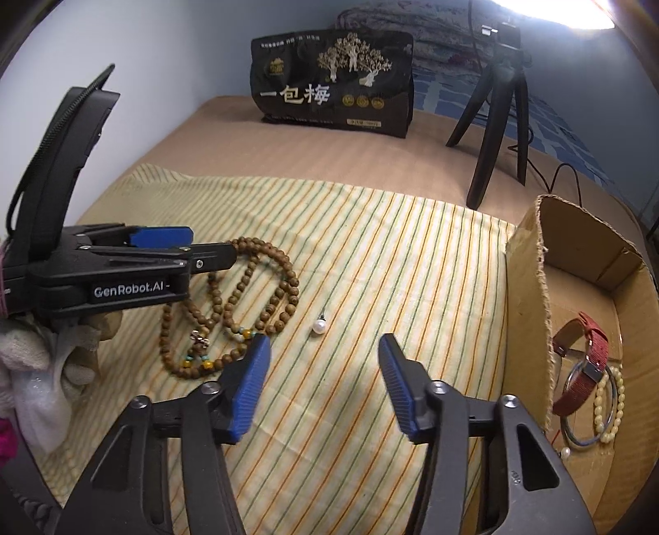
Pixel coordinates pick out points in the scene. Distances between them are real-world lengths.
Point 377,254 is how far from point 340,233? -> Around 35 millimetres
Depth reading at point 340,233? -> Around 196 millimetres
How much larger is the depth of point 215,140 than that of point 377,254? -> Around 149 millimetres
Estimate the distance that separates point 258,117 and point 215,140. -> Around 90 millimetres
